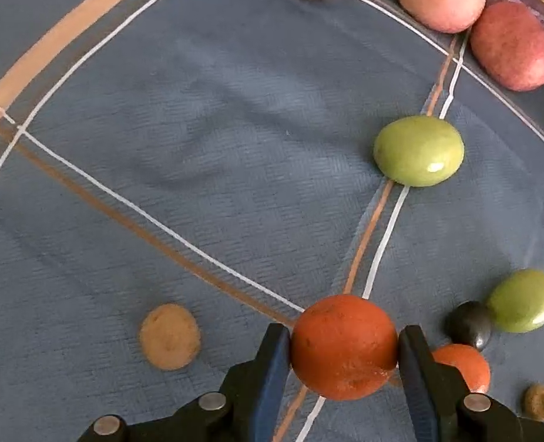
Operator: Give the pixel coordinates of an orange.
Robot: [344, 346]
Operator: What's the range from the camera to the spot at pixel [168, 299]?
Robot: 15.3 cm
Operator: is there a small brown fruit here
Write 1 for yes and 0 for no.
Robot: 1
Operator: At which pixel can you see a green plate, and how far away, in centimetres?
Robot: not visible
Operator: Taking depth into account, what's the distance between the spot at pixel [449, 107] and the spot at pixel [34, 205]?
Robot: 25.2 cm
